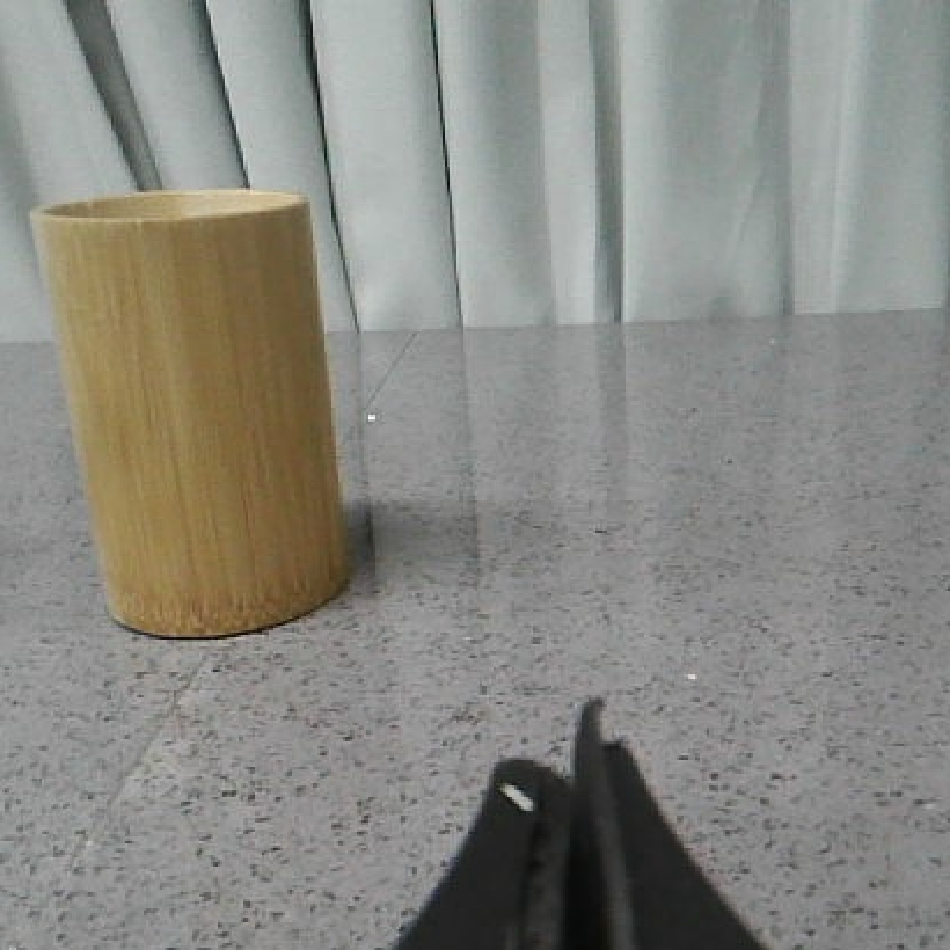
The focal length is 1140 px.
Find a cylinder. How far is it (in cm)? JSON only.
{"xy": [184, 295], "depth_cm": 32.4}
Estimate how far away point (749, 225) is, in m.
0.743
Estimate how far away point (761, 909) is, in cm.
24.0
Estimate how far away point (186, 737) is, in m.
0.312
